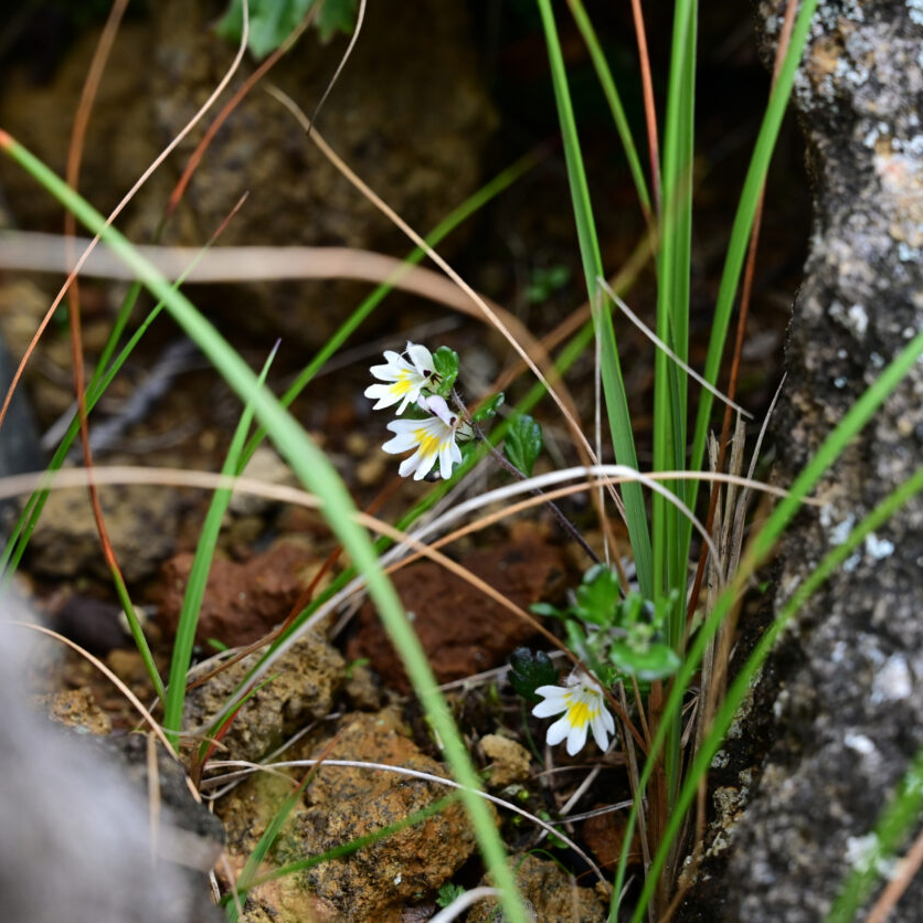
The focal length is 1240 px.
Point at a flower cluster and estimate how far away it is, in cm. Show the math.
Position in the image: (421, 395)
Edge pixels: (389, 349), (442, 477)
Size in the image = √((442 − 389)² + (477 − 349)²) = 139 px
Real size ≈ 1.9 cm
Distance = focal length × real size ÷ size in the image = 1240 × 1.9 ÷ 139 = 16.9 cm
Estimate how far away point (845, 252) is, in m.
0.15
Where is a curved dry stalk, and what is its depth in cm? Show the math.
Position in the image: (480, 304)
Edge pixels: (273, 87), (597, 459)
Size in the image = √((597 − 273)² + (459 − 87)²) = 493 px
Real size ≈ 7.0 cm
Distance = focal length × real size ÷ size in the image = 1240 × 7.0 ÷ 493 = 17.6 cm
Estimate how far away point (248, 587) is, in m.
0.22
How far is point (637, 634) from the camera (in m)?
0.15
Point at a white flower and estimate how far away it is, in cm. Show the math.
Position in the image: (575, 714)
Edge pixels: (551, 686), (605, 749)
Size in the image = √((605 − 551)² + (749 − 686)²) = 83 px
Real size ≈ 1.1 cm
Distance = focal length × real size ÷ size in the image = 1240 × 1.1 ÷ 83 = 16.4 cm
